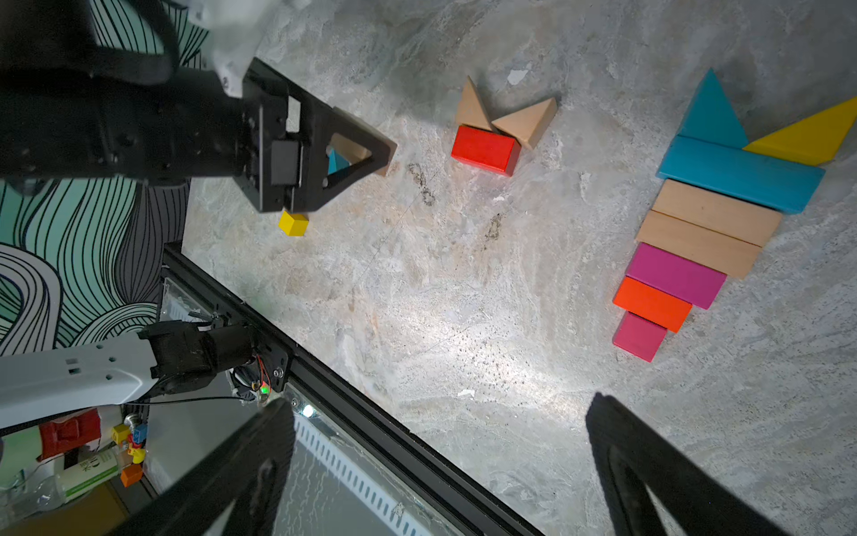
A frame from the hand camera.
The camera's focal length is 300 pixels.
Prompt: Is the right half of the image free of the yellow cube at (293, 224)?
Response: Yes.

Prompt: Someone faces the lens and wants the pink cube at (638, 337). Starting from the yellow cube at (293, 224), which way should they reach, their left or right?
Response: Left.

